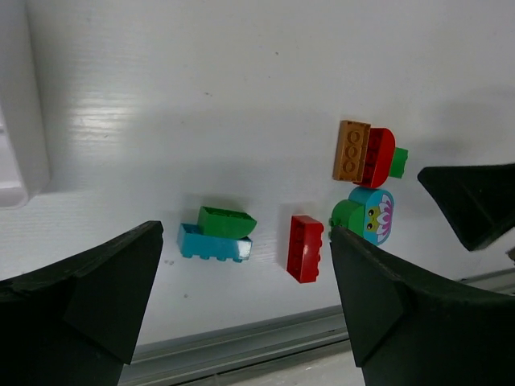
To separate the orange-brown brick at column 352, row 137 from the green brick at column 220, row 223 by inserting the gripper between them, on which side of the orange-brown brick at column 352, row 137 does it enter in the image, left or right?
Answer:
left
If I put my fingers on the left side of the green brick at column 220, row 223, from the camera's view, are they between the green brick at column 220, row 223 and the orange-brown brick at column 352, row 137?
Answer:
no
